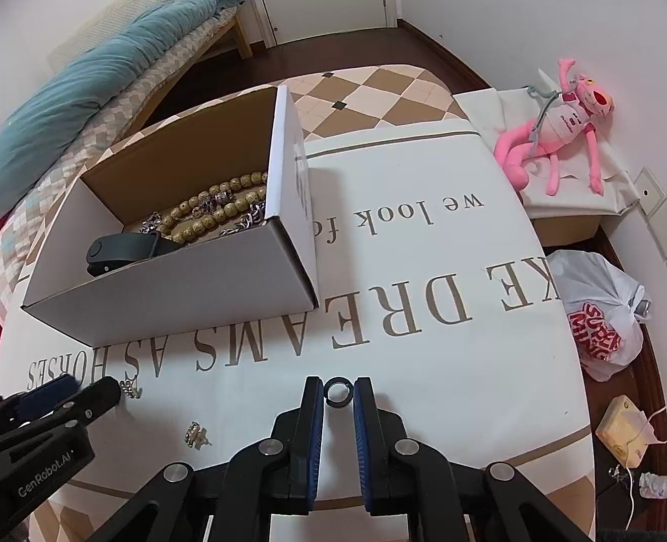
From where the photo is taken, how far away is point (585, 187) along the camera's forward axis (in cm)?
47.5

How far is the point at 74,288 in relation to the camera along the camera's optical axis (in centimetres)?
11.0

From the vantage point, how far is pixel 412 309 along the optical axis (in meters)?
0.151

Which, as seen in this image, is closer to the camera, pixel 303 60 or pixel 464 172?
pixel 464 172

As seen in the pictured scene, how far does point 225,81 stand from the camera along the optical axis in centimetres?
151.3

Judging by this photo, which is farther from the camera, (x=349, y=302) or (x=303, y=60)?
(x=303, y=60)

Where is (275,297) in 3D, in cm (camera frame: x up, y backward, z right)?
(-1.2, -14.4, -2.7)

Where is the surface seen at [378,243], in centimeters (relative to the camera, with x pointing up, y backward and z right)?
(1.6, -17.5, 2.5)

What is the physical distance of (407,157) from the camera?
21.2cm

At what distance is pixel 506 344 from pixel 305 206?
0.127 m

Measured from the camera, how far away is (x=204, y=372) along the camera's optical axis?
0.151 m

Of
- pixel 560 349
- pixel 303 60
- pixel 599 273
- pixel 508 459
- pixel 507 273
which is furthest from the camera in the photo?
pixel 303 60

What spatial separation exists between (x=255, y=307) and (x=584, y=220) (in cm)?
67.9

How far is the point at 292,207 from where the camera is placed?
0.407 ft

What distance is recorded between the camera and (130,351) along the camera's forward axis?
0.167 metres

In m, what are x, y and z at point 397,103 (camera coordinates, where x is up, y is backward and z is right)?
(0.157, -0.256, 0.058)

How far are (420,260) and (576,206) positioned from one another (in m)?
0.526

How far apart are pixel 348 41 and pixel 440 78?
82.9cm

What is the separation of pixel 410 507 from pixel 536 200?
56.9 cm

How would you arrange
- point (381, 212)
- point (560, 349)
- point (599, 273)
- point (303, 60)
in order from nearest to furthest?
point (560, 349) < point (381, 212) < point (599, 273) < point (303, 60)

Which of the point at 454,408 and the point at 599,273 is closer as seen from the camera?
the point at 454,408

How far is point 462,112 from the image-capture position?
0.240 m

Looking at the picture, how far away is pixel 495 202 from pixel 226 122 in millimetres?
181
